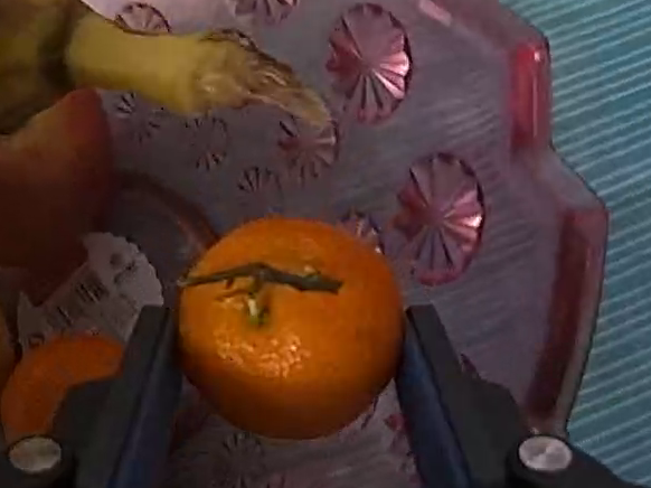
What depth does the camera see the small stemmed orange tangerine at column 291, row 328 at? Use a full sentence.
The depth of the small stemmed orange tangerine at column 291, row 328 is 10.3 cm.
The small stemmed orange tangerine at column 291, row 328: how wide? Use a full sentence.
The small stemmed orange tangerine at column 291, row 328 measures 3.7 cm across.
